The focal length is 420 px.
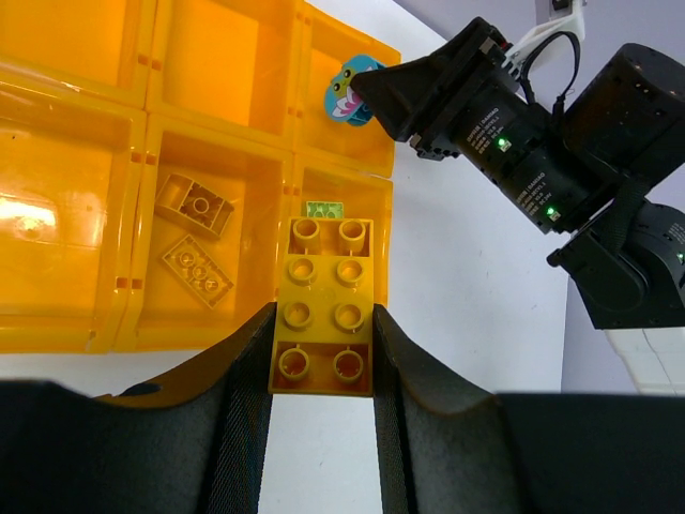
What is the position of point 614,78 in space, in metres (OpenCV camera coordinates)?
(0.151, -0.100, 0.228)

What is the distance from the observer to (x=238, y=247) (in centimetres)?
41.5

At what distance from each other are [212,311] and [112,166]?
0.152 metres

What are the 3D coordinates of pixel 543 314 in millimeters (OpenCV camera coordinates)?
(370, 100, 761)

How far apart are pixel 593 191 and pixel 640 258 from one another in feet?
0.166

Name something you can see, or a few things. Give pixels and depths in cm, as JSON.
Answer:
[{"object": "yellow brick", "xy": [326, 281], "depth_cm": 13.9}]

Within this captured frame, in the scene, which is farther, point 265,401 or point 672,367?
point 672,367

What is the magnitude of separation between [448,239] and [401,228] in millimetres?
95

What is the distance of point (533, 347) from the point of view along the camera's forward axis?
74.2 cm

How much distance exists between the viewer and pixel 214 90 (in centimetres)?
40.1

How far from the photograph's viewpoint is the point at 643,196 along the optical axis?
251 mm

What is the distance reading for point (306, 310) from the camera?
0.439 ft

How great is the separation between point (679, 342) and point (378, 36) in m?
0.462

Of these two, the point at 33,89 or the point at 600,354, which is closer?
the point at 33,89

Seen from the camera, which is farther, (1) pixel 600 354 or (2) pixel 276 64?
(1) pixel 600 354

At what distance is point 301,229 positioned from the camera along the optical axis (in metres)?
0.151

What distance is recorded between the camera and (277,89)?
378mm

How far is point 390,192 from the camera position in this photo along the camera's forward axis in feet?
1.430
